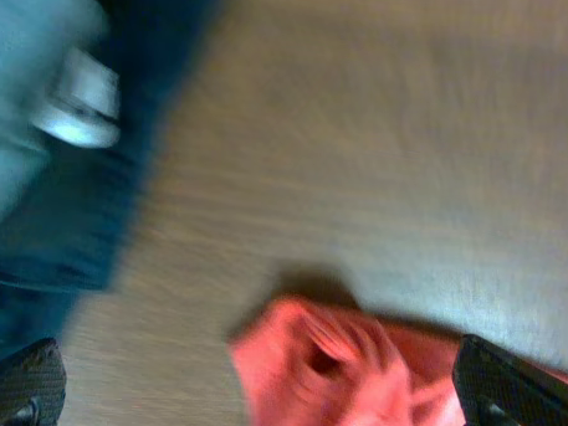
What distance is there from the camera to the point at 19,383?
0.245 ft

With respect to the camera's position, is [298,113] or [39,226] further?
[298,113]

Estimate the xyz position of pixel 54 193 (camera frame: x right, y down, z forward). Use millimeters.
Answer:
(-69, -6, 117)

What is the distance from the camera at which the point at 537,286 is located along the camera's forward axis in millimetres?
204

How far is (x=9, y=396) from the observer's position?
0.071 metres

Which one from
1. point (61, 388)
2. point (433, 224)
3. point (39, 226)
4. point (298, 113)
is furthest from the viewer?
point (433, 224)

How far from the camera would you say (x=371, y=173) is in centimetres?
17.8

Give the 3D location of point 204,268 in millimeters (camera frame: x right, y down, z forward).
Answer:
(-35, 25, 176)

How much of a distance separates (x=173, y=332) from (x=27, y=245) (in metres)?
0.079

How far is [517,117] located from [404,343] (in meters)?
0.115

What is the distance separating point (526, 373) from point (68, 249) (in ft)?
0.416

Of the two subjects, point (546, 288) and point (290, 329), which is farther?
point (546, 288)

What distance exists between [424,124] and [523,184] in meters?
0.058

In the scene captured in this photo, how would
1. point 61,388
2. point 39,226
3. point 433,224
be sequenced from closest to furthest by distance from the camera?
point 61,388 → point 39,226 → point 433,224

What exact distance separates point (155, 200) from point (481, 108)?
0.146 meters

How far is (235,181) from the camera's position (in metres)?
0.170

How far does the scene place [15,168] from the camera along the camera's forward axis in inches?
4.08

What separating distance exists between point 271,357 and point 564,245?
152 millimetres

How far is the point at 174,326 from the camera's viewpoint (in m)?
0.179

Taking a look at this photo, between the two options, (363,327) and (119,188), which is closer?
(119,188)

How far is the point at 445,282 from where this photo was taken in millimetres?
196

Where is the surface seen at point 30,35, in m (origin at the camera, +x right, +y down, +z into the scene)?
(-0.053, -0.037, 0.080)

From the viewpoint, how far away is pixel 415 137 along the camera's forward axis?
0.178 meters
